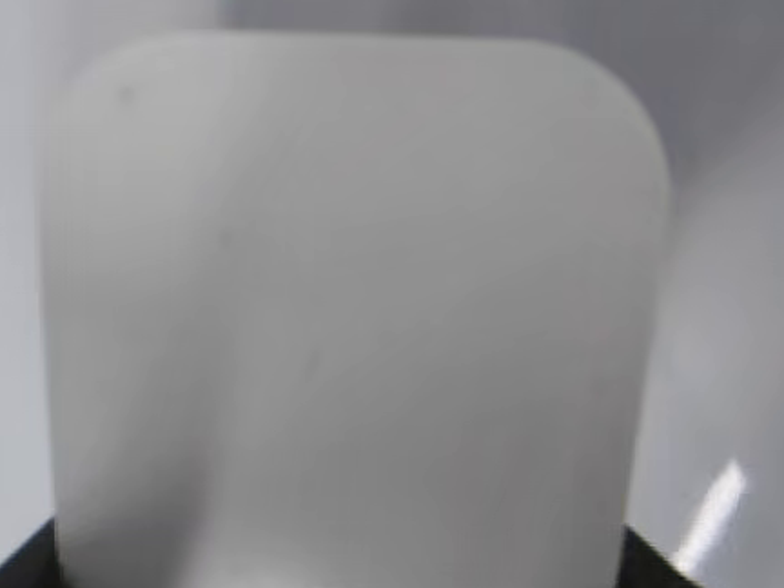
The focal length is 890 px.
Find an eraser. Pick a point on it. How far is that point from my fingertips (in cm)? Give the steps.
Where the fingertips would meet: pixel (325, 560), depth ≈ 12.1 cm
Eraser: pixel (349, 427), depth ≈ 9.5 cm
Ahead = object depth - fingertip depth = 9.5 - 12.1 = -2.6 cm
Right of the fingertips ≈ 0.3 cm
Down from the fingertips ≈ -2.0 cm
Total distance = sqrt(ahead^2 + right^2 + down^2) = sqrt((-2.6)^2 + 0.3^2 + (-2.0)^2) = 3.3 cm
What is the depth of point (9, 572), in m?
0.096
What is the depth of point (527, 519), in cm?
9.8
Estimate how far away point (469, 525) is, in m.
0.098
